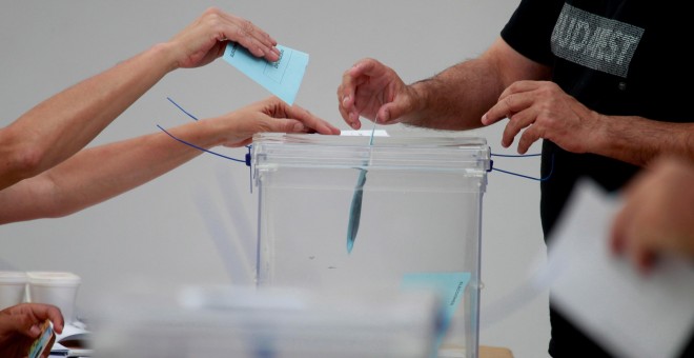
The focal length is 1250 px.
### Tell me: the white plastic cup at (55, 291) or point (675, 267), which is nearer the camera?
Point (675, 267).

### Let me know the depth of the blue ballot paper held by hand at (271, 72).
Roughly 173 cm.

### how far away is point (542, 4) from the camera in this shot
Roughly 199 cm.

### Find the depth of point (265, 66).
Roughly 174 cm.

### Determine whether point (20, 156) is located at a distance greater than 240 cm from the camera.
Nope.

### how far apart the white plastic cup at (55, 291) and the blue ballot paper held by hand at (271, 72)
Roughly 54 cm.

